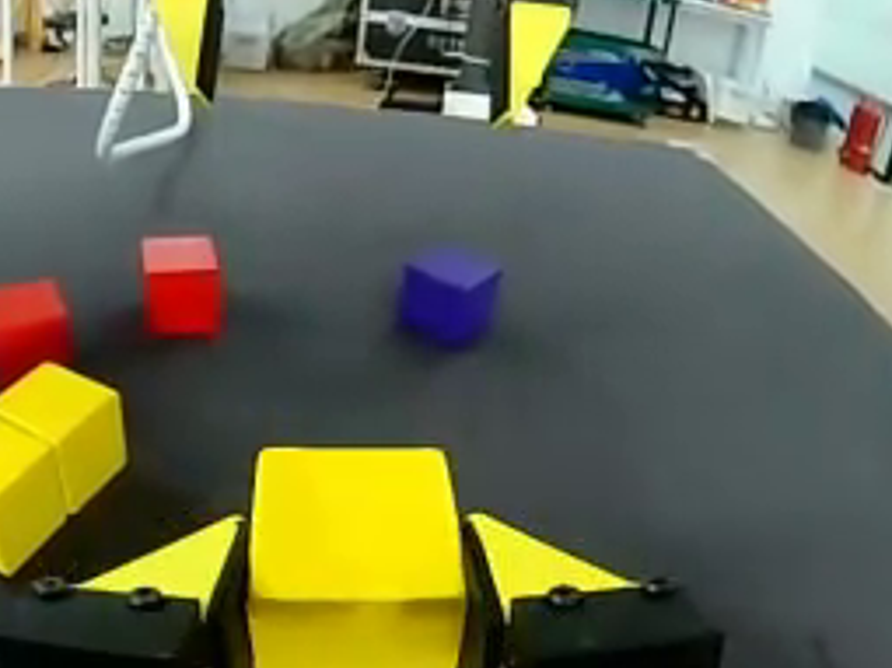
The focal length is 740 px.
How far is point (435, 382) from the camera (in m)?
0.286
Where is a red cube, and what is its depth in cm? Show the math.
Location: (176, 264)
Edge pixels: (183, 239), (183, 334)
Size in pixels = 334 - 239 = 95 px
Real size ~ 3.9 cm
Depth = focal length * real size / size in pixels = 740 * 3.9 / 95 = 30.4 cm
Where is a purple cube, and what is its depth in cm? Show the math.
Location: (449, 285)
Edge pixels: (403, 289), (496, 307)
Size in pixels = sqrt((496 - 403)**2 + (307 - 289)**2) = 95 px
Real size ~ 4.1 cm
Depth = focal length * real size / size in pixels = 740 * 4.1 / 95 = 31.9 cm
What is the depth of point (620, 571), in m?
0.204
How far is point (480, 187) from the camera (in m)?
0.486
